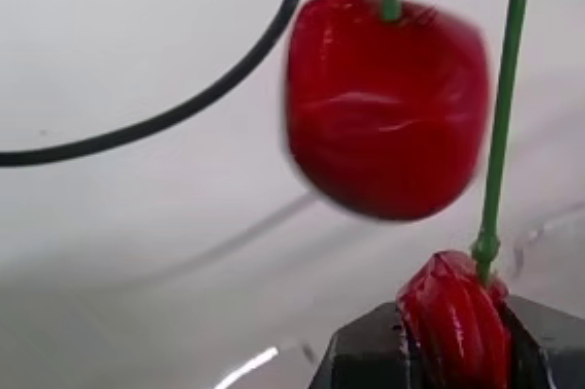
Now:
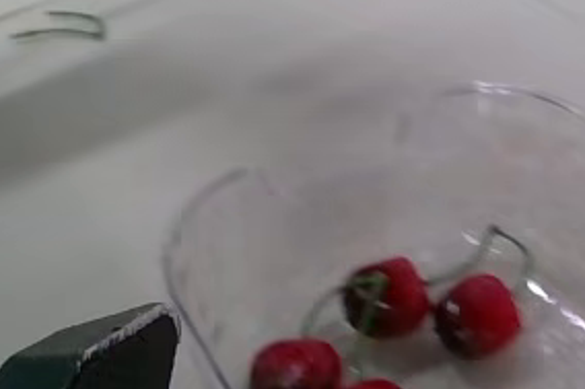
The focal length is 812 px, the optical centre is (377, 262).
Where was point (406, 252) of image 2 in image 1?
hidden
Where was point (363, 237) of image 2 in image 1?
hidden
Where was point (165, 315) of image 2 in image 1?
on the gripper
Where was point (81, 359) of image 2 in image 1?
on the gripper
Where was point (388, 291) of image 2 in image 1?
out of view
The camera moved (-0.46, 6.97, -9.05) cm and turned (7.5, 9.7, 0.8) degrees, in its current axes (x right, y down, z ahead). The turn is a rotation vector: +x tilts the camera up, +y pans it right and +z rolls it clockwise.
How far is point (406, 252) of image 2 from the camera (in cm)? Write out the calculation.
Match in image 1: hidden, so can't triangulate
Depth ≈ 32.3 cm
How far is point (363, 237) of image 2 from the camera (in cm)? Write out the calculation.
Match in image 1: hidden, so can't triangulate
Depth ≈ 32.9 cm
